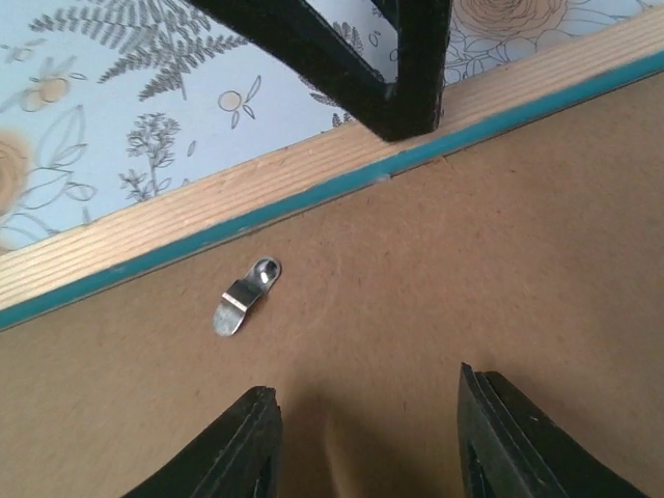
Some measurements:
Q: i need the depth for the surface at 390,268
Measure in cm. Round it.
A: 11
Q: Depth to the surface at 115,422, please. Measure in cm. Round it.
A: 11
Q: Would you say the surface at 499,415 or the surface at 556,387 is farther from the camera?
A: surface at 556,387
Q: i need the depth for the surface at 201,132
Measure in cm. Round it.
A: 15
